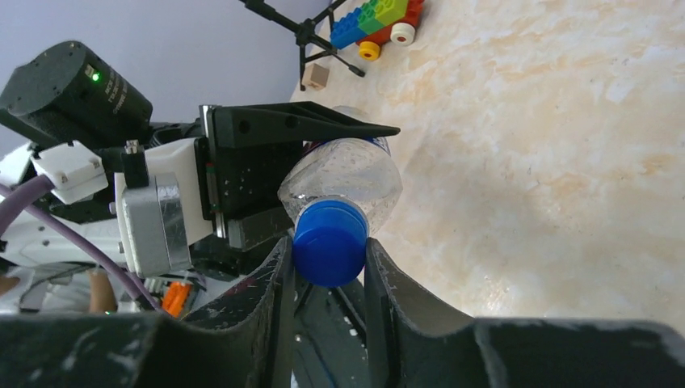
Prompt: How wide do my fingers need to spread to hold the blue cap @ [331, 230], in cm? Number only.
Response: 2.7

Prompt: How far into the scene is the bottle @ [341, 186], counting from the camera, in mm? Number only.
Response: 190

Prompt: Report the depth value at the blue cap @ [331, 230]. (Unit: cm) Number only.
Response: 13.1

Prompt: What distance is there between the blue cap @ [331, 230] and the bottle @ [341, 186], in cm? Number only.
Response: 6.2

